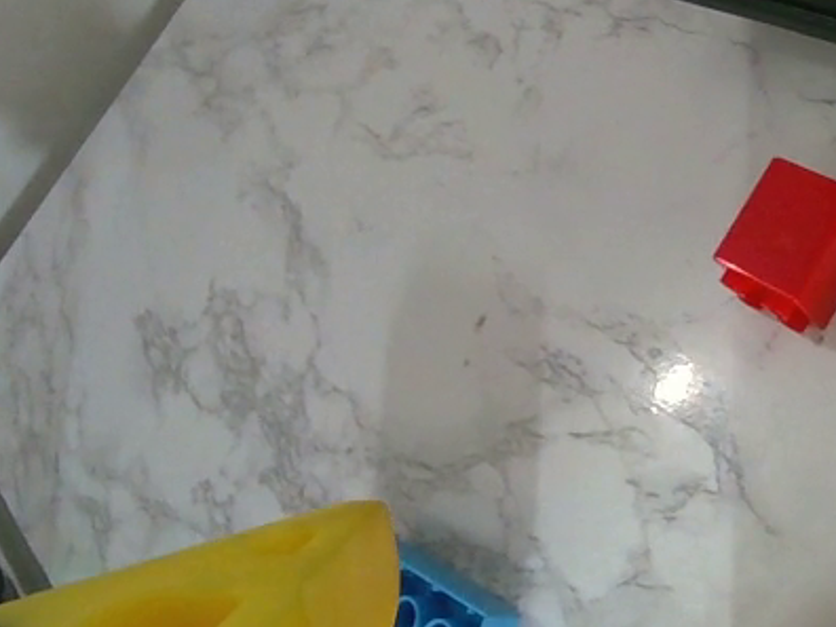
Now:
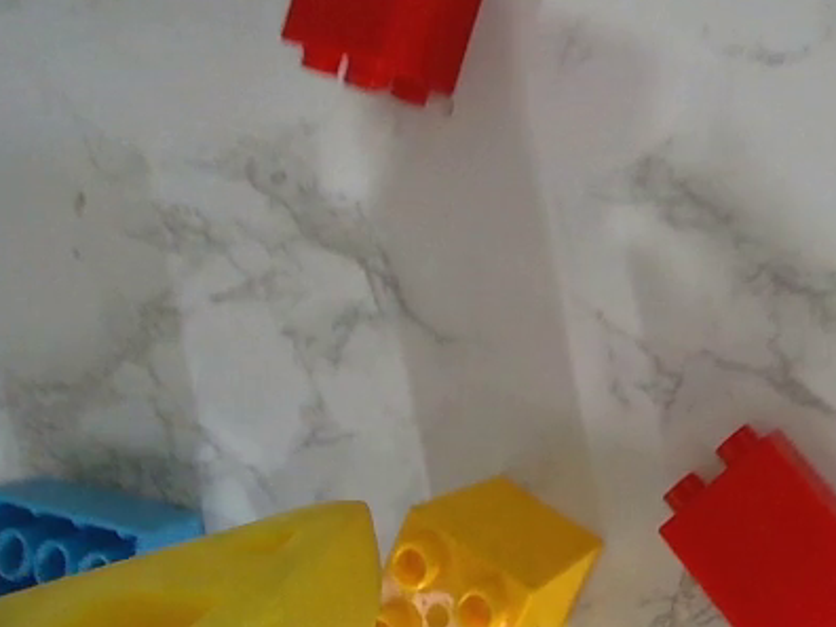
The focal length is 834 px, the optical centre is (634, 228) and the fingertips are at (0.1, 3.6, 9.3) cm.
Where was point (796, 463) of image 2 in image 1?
out of view
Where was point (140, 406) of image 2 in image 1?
[487, 503]
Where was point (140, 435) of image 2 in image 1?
[480, 528]
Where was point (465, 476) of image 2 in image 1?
out of view
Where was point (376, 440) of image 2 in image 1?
[691, 600]
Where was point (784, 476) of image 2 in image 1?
out of view
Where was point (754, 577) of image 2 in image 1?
out of view
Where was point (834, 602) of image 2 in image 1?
out of view
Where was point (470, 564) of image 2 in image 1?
out of view
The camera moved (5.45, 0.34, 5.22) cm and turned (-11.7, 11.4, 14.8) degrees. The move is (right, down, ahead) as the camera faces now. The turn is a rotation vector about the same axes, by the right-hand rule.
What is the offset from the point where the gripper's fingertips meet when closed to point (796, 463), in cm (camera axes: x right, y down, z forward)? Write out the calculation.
In image 1: out of view, so can't triangulate
Depth by eye ~ 17.0 cm
Right of the camera = (x - centre x) * depth / focal length = (796 - 634) * 17.0 / 834 = 3.3 cm
Down from the camera = (y - centre y) * depth / focal length = (463 - 228) * 17.0 / 834 = 4.8 cm
Offset = (right, down, depth) - fingertips = (3.3, 4.8, 17.0) - (0.1, 3.6, 9.3) = (3.2, 1.2, 7.7) cm
Between the fingers? no
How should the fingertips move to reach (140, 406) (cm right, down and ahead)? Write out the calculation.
In image 1: (487, 503)
Lens distortion: small
Without the rotation = (487, 503) rotated by (11.7, -11.4, -14.8) degrees = (376, 383)
Parallax in x = 376 - 140 = 236 px
Pixels from centre = 376 - 634 = -258 px
Depth = (focal length * move right - pixels from centre * move ahead) / parallax = (834 * 5.45 - (-258) * 5.22) / 236 = (4545.3 - (-1346.76)) / 236 = 5892.06 / 236 = 25.0 cm
Right of the camera ~ -15.0 cm
Down from the camera ~ 5.4 cm
Offset = (right, down, depth) - fingertips = (-15.0, 5.4, 25.0) - (0.1, 3.6, 9.3) = (-15.1, 1.8, 15.7) cm
Between the fingers? no
